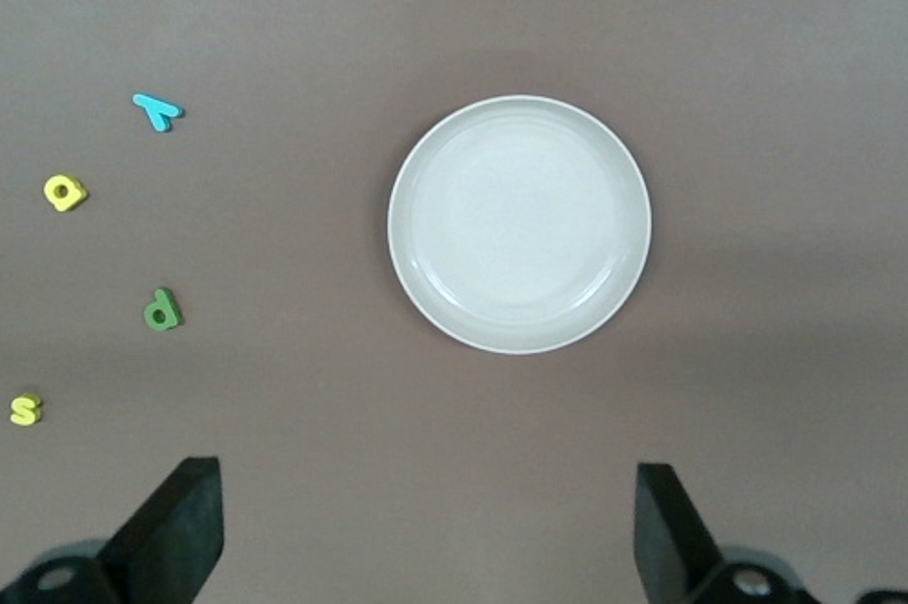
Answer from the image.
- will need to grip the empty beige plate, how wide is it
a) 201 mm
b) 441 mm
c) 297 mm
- a)
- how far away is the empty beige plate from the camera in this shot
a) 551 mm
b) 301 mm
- a)
